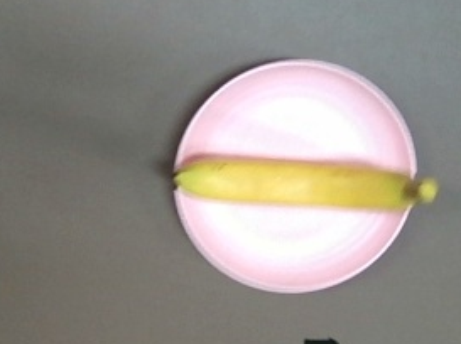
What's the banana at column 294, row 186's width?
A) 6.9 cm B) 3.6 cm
B) 3.6 cm
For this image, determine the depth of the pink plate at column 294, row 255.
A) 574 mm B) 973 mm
A) 574 mm
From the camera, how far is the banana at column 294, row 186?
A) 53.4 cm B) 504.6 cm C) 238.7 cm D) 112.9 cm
A) 53.4 cm
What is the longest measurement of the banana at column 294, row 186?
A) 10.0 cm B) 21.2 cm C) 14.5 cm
B) 21.2 cm
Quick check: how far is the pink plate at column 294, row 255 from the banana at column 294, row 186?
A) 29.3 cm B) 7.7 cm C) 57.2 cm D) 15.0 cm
B) 7.7 cm
